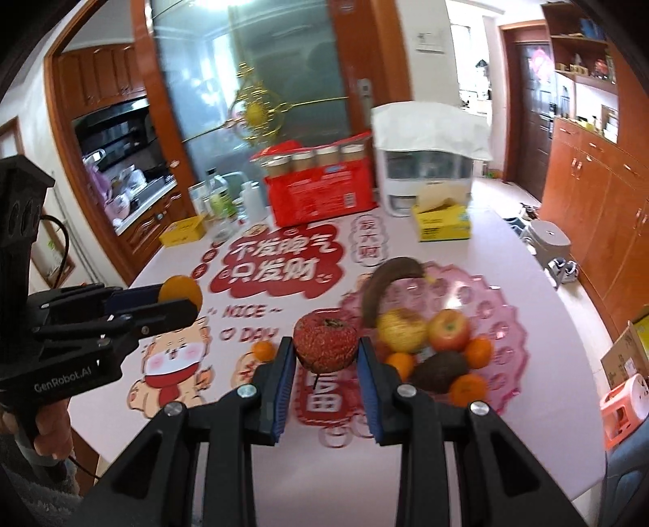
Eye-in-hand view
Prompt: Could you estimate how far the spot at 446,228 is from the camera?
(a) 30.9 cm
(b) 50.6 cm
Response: (b)

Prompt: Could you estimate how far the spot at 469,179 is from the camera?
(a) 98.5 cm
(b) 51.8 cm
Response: (b)

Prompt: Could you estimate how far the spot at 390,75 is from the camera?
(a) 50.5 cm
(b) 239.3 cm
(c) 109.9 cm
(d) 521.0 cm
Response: (a)

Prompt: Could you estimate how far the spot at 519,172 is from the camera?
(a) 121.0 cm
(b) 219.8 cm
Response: (b)

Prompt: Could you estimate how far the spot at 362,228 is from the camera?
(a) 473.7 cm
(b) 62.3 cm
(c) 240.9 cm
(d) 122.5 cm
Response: (b)

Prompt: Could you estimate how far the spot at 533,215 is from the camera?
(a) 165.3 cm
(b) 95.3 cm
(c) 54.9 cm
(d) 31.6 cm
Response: (a)

